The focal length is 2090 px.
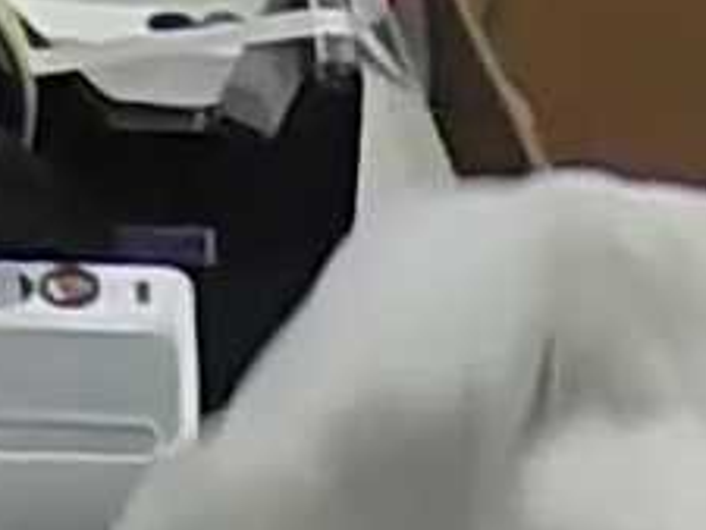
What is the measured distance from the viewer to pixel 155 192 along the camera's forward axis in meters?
0.50

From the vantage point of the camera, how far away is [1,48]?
1.525 feet

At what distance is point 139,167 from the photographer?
498mm

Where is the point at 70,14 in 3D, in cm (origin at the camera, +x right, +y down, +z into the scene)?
(-8.0, -7.1, 59.3)

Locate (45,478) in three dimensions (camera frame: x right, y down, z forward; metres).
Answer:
(-0.061, 0.042, 0.410)

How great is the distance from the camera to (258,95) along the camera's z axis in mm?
495

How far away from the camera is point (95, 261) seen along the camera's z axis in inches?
17.82

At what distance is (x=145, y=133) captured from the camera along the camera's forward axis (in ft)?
1.66

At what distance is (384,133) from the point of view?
0.61m

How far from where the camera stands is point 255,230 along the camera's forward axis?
19.91 inches

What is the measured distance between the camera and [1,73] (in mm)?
471

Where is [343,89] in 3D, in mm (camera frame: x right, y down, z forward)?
(-2, -38, 463)
